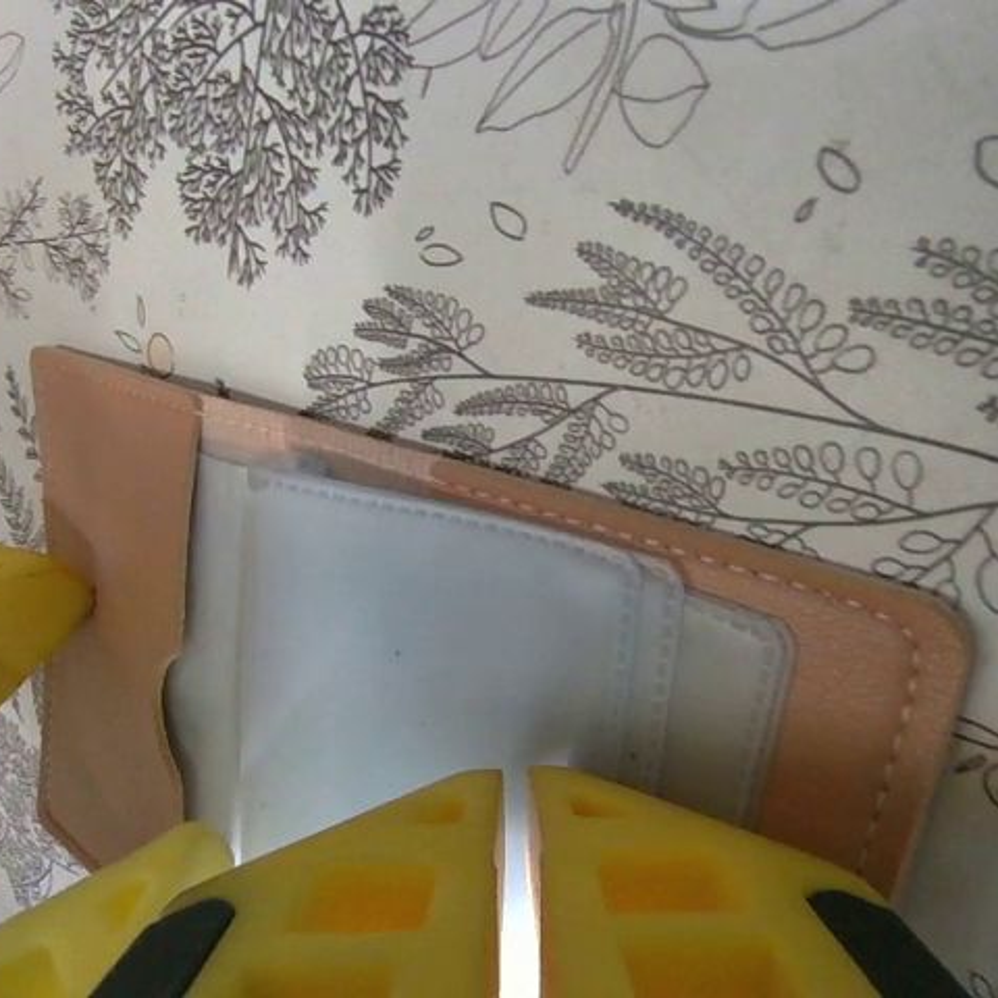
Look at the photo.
If a vertical line is drawn on the image halfway between the wallet seen at <876, 710> and the white pocket seen at <441, 647>, is the wallet seen at <876, 710> to its left or right?
Right
If the wallet seen at <876, 710> is the target, which direction of camera turn would worsen the aim, right or left?
Left
